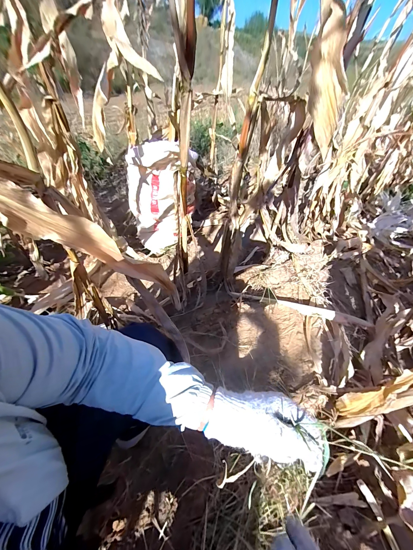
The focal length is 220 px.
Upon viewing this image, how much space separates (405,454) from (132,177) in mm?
1498

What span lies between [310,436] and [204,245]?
1.310 m

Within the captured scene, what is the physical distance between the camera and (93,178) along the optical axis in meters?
2.240

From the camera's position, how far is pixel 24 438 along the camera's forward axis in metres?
0.233

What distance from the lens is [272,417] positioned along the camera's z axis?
0.277m

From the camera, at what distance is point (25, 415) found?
0.779 ft

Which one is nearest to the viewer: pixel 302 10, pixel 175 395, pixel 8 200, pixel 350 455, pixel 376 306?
pixel 175 395

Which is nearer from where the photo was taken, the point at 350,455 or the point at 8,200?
the point at 8,200

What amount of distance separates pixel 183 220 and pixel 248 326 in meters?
0.551

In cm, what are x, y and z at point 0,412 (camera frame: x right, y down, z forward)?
(-18.5, 12.3, 20.1)

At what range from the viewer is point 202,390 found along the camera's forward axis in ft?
1.003

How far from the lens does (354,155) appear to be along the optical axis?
51.03 inches

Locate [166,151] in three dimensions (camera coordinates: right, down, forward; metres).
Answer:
(-0.191, -0.589, 1.067)

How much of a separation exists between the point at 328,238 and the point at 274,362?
1.182m

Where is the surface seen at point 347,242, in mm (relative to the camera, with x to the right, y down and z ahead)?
(841, -191, 1331)

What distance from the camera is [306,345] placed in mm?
932

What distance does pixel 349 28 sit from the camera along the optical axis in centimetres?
76.5

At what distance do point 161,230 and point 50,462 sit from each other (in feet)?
3.874

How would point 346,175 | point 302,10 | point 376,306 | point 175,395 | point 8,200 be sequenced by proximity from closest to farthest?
point 175,395 < point 8,200 < point 376,306 < point 346,175 < point 302,10

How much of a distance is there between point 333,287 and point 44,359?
133.3 centimetres

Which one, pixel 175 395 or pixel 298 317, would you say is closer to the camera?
pixel 175 395

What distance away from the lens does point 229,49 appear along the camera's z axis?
1.203m

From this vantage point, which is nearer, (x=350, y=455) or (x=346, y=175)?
(x=350, y=455)
